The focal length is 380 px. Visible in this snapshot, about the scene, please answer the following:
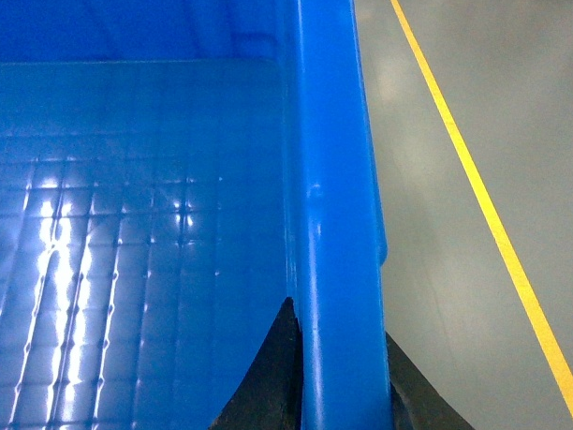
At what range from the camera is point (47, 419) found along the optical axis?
207 mm

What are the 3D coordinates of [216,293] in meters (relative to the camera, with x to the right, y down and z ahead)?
(-0.042, 0.048, 0.228)

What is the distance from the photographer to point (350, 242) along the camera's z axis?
7.5 cm

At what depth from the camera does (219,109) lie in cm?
27.4

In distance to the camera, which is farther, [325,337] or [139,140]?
[139,140]

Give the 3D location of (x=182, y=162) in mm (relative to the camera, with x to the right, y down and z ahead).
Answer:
(-72, -36, 261)

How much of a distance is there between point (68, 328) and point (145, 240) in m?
0.067

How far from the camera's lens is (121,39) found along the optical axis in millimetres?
268

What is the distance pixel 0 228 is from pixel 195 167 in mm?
133

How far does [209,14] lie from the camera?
25.0 cm

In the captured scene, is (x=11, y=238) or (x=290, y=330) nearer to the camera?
(x=290, y=330)

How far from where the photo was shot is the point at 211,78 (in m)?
0.281

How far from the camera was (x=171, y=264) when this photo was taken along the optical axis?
236 mm

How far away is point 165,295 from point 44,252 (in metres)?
0.086

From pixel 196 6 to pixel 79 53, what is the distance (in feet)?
0.341

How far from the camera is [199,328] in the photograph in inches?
8.71

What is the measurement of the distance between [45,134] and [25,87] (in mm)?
45

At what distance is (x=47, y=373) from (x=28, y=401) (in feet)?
0.054

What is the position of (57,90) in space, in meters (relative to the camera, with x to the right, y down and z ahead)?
(-0.170, -0.093, 0.282)

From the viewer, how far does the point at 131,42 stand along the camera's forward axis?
0.886 feet
